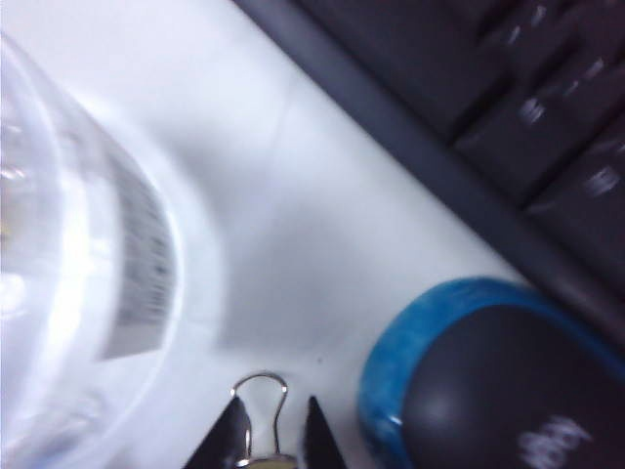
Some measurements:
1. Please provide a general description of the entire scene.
The photograph shows a close, rather blurred view of a white surface with part of a dark keyboard at the upper right and a translucent container bearing a label at the left. A rounded object with a dark top and a blue rim lies at the lower right. A looped metal wire handle, resembling that of a binder clip, stands at the bottom between dark shapes.
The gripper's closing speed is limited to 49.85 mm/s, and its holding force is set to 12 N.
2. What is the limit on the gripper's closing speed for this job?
The gripper's closing speed is limited to 49.85 mm/s.
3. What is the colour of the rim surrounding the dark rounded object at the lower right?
Bright blue.
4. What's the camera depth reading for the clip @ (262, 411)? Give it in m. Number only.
0.114
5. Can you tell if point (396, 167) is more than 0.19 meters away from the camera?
Nope
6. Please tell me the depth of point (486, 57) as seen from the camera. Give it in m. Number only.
0.107
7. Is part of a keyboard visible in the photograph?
Yes, part of a keyboard is visible in the upper right corner.
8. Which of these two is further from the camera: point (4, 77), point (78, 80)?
point (78, 80)
